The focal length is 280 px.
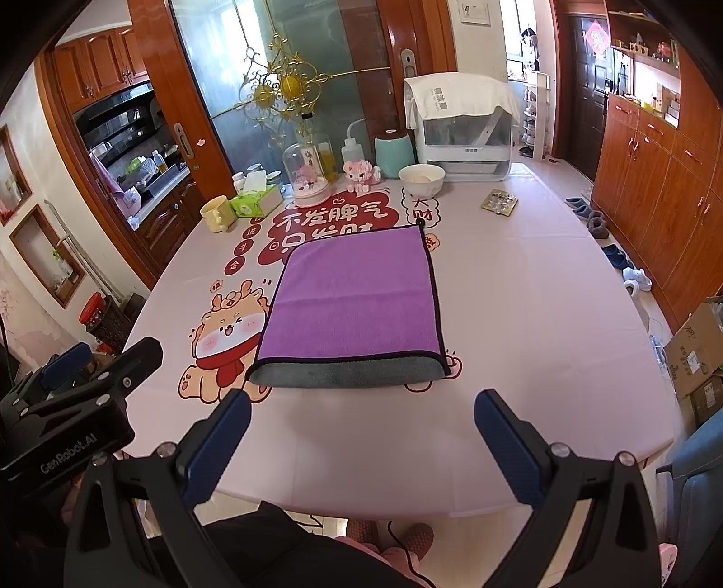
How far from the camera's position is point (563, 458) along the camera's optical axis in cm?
6.0

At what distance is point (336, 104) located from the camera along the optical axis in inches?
26.29

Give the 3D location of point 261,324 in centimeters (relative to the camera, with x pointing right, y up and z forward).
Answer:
(-18.3, -2.4, 47.7)

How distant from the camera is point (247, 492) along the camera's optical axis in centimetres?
29.5

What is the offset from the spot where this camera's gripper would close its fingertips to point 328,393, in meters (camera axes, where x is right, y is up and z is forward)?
(-0.048, -0.079, 0.245)

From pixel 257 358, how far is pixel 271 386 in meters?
0.060

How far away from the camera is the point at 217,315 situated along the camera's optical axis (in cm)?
51.6

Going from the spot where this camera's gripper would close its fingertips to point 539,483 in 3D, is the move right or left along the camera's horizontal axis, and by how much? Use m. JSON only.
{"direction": "right", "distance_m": 0.052}

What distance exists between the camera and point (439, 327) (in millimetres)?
403

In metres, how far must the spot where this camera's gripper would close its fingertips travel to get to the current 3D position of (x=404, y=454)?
0.229

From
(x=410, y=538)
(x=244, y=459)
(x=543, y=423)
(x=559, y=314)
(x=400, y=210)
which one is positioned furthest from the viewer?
(x=410, y=538)

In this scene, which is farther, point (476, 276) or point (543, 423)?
point (476, 276)

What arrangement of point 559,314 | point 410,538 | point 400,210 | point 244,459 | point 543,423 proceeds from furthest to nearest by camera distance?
1. point 410,538
2. point 400,210
3. point 559,314
4. point 244,459
5. point 543,423

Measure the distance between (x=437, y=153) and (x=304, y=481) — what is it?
733 millimetres

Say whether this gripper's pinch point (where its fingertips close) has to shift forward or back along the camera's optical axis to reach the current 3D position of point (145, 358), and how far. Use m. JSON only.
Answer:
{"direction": "back", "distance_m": 0.018}

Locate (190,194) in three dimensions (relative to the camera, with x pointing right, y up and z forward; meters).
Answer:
(-1.263, 0.851, 1.606)

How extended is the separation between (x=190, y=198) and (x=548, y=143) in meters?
3.642

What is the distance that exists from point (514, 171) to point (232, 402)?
0.910m

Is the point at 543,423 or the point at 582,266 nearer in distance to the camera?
the point at 543,423

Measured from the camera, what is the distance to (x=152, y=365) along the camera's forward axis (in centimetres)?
11.7

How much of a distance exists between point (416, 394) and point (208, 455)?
311 millimetres

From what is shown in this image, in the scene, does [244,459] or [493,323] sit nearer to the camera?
[244,459]

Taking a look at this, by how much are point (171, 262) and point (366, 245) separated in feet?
2.068

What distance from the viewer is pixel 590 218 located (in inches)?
58.10

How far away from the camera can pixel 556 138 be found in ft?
6.837

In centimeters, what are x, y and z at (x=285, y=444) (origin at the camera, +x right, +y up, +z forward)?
(-10.4, -18.2, 33.5)

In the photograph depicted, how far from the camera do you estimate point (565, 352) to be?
33.4cm
